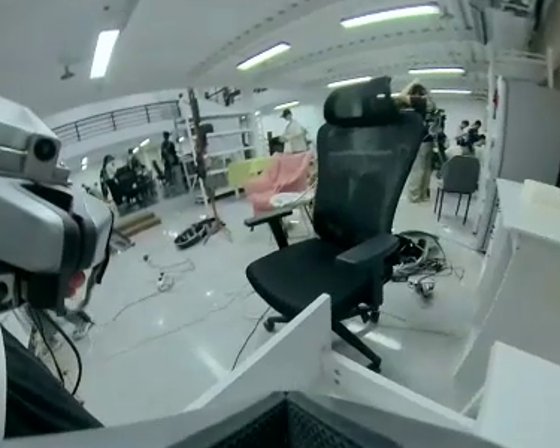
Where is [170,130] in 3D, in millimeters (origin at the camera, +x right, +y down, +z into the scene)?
(-2422, -2186, 4878)

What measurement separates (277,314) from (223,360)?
445 millimetres

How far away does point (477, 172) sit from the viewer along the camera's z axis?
6.729ft

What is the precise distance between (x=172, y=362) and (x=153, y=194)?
4.337 metres

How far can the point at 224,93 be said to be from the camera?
488.9cm

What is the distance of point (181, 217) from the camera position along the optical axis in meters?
4.006

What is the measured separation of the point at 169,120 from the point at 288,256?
5.235m

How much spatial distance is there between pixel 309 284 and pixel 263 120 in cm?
495.8

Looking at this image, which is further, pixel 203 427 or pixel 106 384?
pixel 106 384

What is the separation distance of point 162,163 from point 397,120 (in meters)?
4.933

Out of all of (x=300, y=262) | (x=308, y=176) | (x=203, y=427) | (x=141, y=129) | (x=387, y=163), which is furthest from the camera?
(x=141, y=129)

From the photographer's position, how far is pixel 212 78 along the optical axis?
4.320 meters

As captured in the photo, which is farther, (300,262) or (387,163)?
(300,262)

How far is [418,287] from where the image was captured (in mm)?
1296

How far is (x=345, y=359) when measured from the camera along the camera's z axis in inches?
12.60

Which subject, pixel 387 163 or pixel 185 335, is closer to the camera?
pixel 387 163

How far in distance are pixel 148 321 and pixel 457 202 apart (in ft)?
12.527

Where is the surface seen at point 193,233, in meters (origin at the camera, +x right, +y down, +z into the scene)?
(-1.095, 0.096, 2.783)

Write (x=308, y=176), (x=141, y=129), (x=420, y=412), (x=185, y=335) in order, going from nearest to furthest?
(x=420, y=412)
(x=185, y=335)
(x=308, y=176)
(x=141, y=129)

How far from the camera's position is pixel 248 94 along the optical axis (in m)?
4.932

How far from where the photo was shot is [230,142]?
4677mm

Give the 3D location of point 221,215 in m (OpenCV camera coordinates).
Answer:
(-0.933, -0.149, 3.627)

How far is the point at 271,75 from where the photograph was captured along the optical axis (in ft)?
15.162
